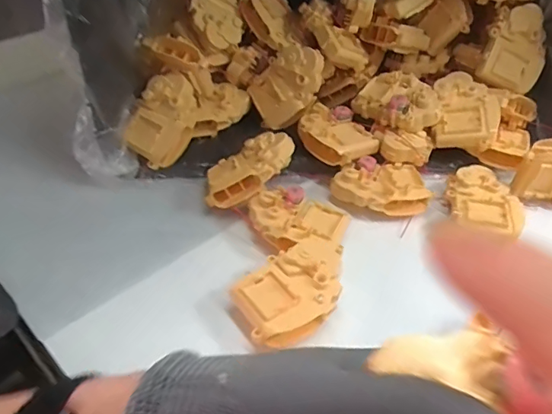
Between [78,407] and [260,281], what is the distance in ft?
0.829

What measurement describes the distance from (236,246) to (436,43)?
350 mm

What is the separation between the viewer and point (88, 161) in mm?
533

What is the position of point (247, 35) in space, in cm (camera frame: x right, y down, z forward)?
(-3.5, -20.5, 59.8)

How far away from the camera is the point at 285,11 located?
1.973 ft

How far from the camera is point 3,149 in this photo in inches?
30.08

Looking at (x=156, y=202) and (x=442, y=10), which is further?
(x=442, y=10)

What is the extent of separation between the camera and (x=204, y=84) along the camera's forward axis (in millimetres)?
562

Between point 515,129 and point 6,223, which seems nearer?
point 6,223

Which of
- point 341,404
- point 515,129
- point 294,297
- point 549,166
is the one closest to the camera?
point 341,404

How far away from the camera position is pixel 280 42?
0.590m

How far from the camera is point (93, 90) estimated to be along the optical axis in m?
0.495

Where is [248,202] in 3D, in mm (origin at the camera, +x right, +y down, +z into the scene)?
(-27, -4, 501)

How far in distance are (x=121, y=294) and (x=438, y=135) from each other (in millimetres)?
368

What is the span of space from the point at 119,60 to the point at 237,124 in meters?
0.145

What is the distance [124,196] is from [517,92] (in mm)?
453

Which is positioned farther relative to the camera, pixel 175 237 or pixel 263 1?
pixel 263 1

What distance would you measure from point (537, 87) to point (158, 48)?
1.427 ft

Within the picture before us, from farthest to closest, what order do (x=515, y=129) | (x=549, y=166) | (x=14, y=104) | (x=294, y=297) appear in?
1. (x=14, y=104)
2. (x=515, y=129)
3. (x=549, y=166)
4. (x=294, y=297)

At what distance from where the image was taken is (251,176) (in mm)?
494

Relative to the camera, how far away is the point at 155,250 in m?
0.481

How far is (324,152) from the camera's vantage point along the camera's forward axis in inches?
21.38

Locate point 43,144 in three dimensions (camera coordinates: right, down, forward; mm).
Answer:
(-372, -99, 799)
